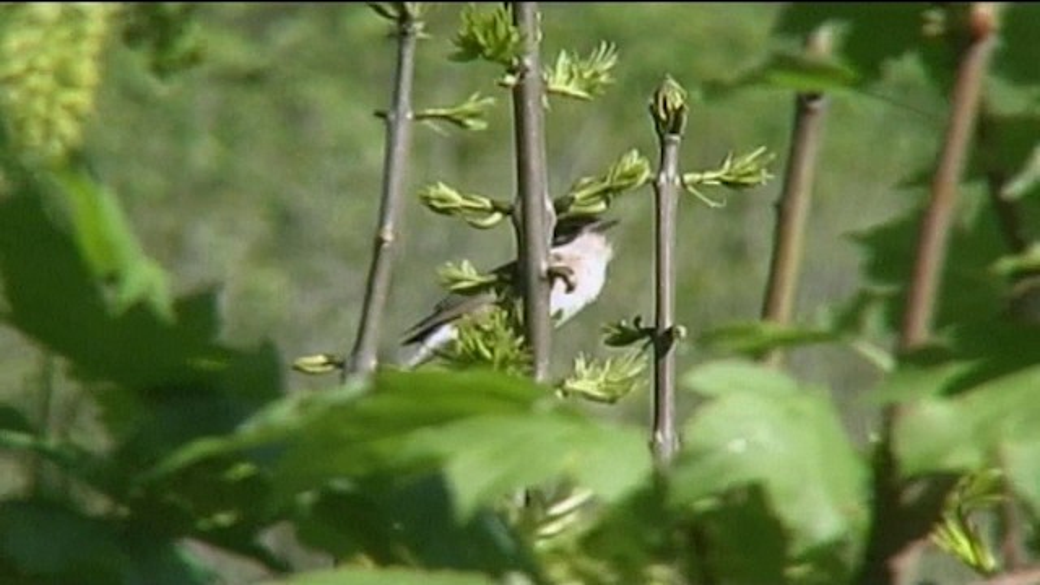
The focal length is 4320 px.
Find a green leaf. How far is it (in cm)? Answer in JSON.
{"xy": [463, 437], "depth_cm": 188.1}
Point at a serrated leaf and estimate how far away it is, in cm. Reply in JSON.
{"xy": [535, 455], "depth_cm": 187.2}
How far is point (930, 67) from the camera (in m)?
1.994
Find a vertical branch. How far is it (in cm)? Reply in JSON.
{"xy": [663, 264], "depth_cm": 244.3}
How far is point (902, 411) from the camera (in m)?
1.897
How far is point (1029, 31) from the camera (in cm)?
195.1
